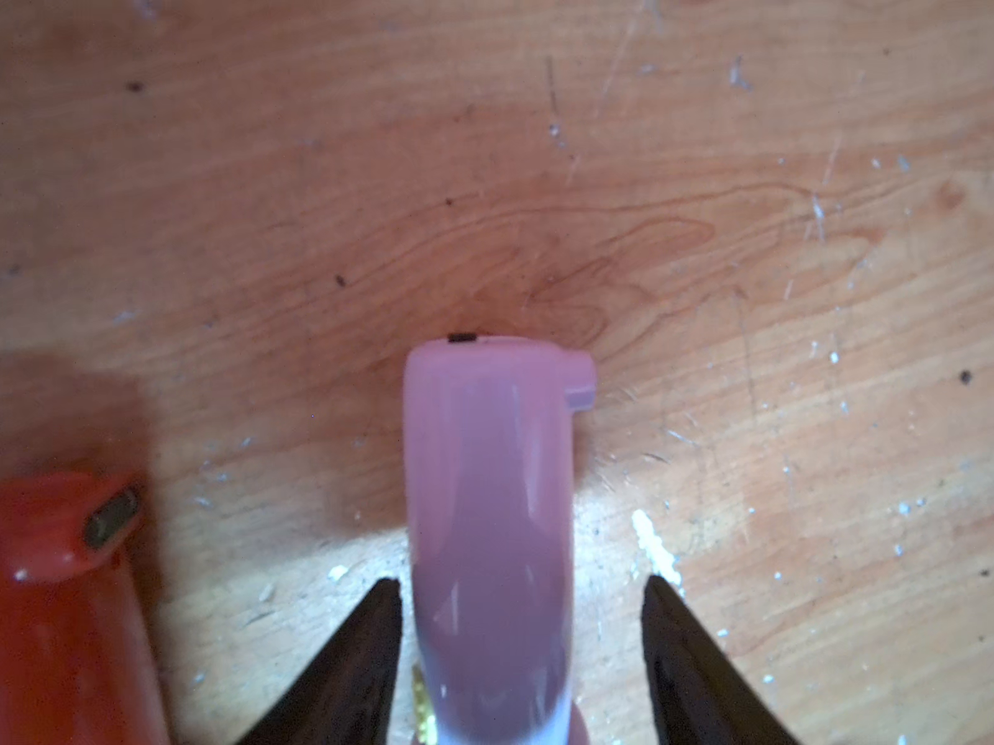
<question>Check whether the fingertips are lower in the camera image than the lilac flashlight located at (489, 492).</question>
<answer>Yes.</answer>
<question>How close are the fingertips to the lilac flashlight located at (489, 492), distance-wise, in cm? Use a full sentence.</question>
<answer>The distance separating the lilac flashlight located at (489, 492) from the fingertips is 3.1 cm.</answer>
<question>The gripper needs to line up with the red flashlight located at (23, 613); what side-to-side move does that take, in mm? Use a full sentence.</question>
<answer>The left/right displacement of the red flashlight located at (23, 613) relative to the tool tip is 89 mm to the left.</answer>
